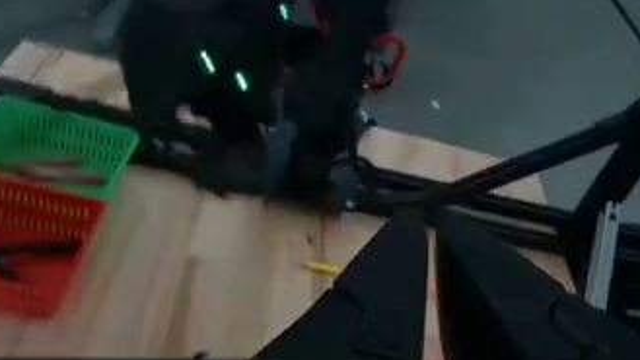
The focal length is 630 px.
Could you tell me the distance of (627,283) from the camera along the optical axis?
83.4cm

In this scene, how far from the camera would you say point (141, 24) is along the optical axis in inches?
15.70

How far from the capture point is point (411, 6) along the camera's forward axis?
333.3 centimetres

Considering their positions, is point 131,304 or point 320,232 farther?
point 320,232

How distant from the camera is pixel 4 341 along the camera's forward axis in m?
0.57

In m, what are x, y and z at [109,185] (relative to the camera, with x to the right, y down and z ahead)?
(-0.208, 0.005, 0.657)

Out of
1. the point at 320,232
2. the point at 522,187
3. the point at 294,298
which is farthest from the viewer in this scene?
the point at 522,187

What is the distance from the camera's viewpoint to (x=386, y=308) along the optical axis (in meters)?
0.07

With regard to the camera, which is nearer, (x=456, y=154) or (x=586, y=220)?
(x=586, y=220)

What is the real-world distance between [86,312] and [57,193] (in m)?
0.11

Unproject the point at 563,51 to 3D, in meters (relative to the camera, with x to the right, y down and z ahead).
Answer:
(1.386, -0.729, 3.428)

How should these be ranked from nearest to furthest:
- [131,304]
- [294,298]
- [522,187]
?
[131,304] < [294,298] < [522,187]

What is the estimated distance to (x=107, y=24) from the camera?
2454mm

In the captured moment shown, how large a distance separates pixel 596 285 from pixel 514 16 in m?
3.16

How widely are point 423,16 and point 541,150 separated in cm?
269.5

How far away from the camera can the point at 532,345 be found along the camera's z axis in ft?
0.20

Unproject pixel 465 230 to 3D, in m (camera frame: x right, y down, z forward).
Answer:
(0.022, 0.008, 0.094)

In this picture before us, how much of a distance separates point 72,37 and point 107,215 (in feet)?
6.11

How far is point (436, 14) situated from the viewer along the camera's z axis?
10.957ft

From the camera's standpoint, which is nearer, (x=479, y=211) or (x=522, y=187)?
(x=479, y=211)

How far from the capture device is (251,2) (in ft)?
1.34

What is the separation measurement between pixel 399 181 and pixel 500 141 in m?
1.86

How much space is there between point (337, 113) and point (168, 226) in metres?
0.22
